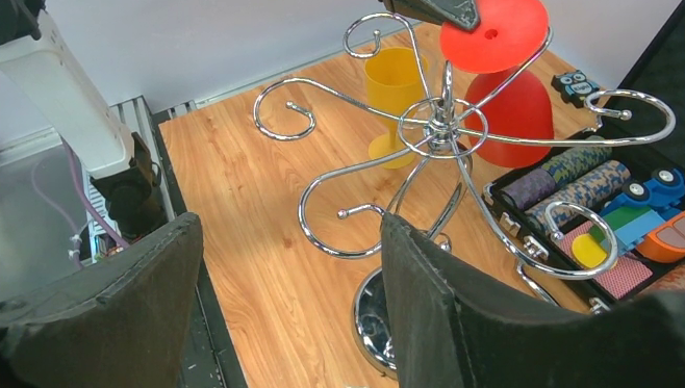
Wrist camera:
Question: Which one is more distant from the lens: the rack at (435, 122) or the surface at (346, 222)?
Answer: Given the rack at (435, 122) and the surface at (346, 222), the farther one from the lens is the surface at (346, 222).

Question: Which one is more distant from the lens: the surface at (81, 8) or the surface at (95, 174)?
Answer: Given the surface at (81, 8) and the surface at (95, 174), the farther one from the lens is the surface at (81, 8).

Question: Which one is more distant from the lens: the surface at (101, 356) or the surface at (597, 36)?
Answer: Given the surface at (101, 356) and the surface at (597, 36), the farther one from the lens is the surface at (597, 36).

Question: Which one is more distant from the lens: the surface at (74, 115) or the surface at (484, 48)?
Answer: Given the surface at (74, 115) and the surface at (484, 48), the farther one from the lens is the surface at (74, 115).

